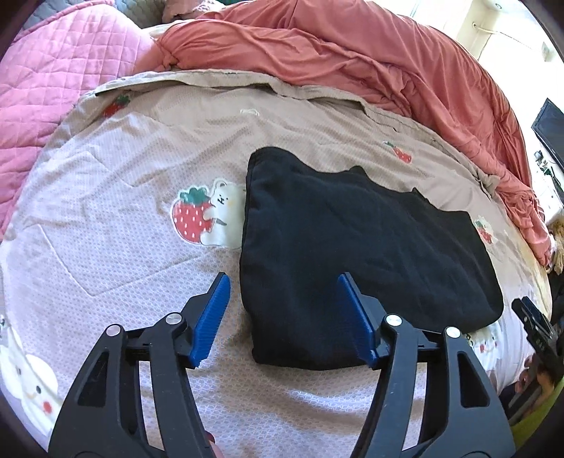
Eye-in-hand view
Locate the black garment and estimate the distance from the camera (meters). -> (353, 254), 0.196 m
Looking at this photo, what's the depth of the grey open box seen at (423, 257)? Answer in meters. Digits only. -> Grey open box not found
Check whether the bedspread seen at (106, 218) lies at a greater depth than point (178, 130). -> No
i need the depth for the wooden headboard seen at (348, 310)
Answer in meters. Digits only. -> No wooden headboard visible
